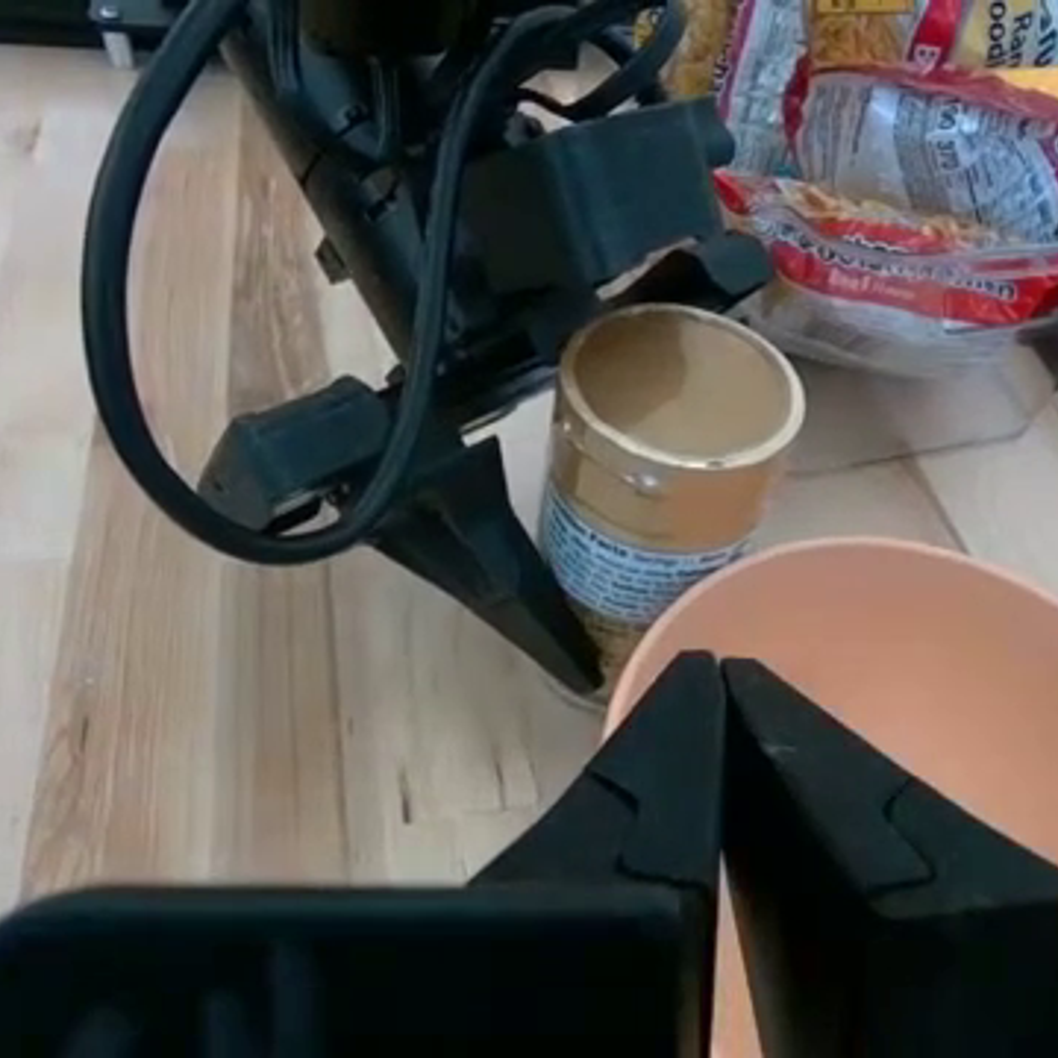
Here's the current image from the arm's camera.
1. I need to know whether the jar is narrow enough for fingers that open to 8 centimetres. Is it? Write 1 for yes and 0 for no.
1
2. To put the jar at the bowl at 983,733, which way in the frame must it move? Answer with up or down.
down
3. Could you check if the bowl at 983,733 is to the left or right of the jar in this image?
right
